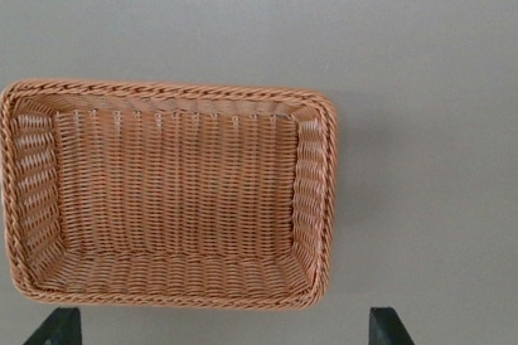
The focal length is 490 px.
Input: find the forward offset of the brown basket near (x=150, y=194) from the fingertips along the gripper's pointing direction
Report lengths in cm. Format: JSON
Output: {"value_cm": 39.6}
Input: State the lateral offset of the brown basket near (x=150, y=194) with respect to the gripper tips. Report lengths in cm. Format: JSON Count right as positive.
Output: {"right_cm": -11.3}
